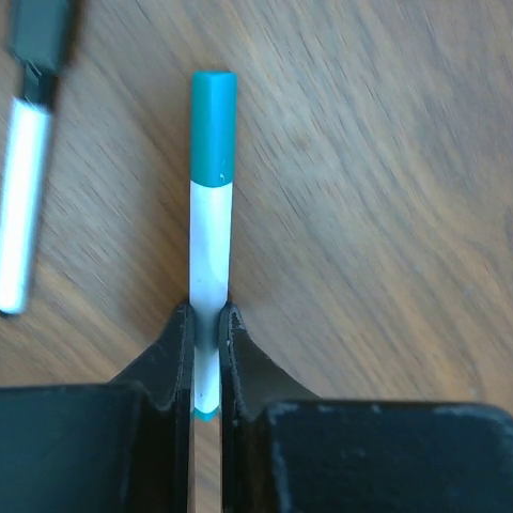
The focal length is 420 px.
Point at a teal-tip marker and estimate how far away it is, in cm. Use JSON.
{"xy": [214, 88], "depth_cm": 10.7}
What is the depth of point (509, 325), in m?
0.160
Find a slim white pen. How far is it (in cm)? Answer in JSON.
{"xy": [40, 21], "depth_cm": 9.9}
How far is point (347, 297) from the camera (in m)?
0.151
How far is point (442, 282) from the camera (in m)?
0.150
